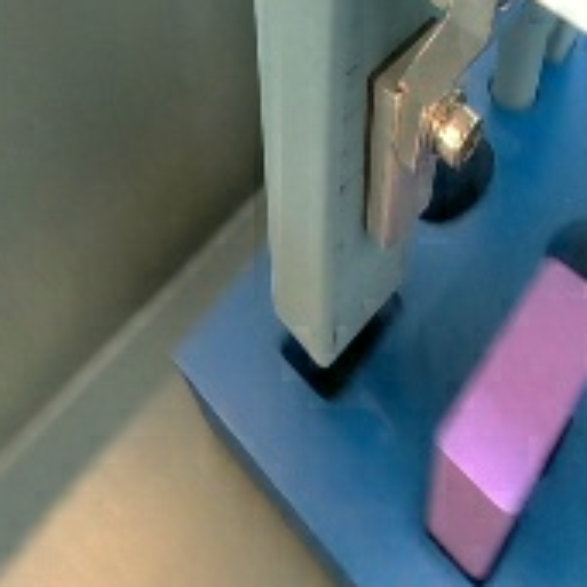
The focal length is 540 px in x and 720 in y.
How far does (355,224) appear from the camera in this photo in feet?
0.45

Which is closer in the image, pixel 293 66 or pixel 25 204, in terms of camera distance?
pixel 293 66

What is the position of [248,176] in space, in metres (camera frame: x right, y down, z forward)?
(-0.024, -0.048, 0.295)

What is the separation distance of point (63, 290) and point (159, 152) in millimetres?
65

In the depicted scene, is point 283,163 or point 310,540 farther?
point 310,540

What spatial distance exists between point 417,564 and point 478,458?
5.3cm

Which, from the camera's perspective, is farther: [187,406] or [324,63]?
[187,406]

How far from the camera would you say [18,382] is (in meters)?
0.25

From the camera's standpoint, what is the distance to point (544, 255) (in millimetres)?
200

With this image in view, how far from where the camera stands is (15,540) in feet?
0.78

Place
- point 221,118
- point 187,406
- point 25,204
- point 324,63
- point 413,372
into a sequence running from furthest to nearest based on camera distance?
point 221,118
point 187,406
point 25,204
point 413,372
point 324,63

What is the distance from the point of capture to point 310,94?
110mm

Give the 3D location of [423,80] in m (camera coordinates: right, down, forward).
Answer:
(0.026, -0.032, 0.105)

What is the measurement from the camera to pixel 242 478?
235 millimetres

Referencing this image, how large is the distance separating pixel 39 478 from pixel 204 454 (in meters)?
0.08

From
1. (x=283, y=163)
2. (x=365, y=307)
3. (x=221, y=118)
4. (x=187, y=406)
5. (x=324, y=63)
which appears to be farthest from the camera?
(x=221, y=118)

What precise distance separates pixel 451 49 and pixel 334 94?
2.4 cm

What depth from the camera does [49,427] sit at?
0.26 meters

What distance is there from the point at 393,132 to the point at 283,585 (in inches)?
6.01

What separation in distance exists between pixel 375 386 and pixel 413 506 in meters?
0.03

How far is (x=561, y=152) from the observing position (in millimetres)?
219

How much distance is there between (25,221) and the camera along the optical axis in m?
0.23

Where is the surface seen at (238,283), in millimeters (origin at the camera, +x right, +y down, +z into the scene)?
(-22, -3, 216)
